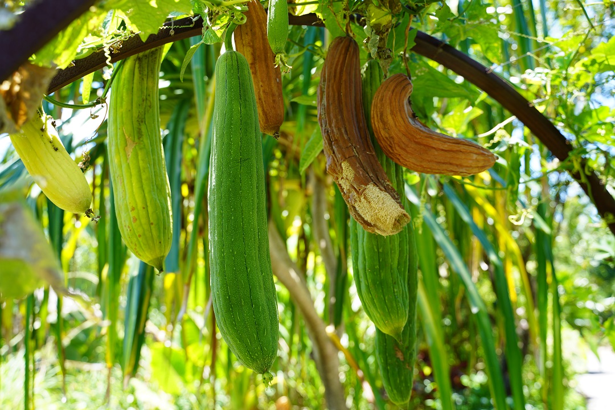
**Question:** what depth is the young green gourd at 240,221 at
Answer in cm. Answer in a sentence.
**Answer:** From the viewpoint of this photo, the young green gourd at 240,221 is 81.6 cm away.

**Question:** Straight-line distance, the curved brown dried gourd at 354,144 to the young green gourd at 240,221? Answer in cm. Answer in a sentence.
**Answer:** The curved brown dried gourd at 354,144 and the young green gourd at 240,221 are 17.1 cm apart.

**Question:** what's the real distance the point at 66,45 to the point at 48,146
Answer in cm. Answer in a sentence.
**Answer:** Going straight from the point at 66,45 to the point at 48,146 covers 16.8 cm.

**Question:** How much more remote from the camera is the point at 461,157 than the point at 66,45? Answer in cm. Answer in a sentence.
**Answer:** The depth of the point at 461,157 exceeds that of the point at 66,45 by 19.7 cm.

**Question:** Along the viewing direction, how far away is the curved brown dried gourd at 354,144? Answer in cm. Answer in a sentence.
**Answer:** The picture puts the curved brown dried gourd at 354,144 at a depth of 89.1 cm.

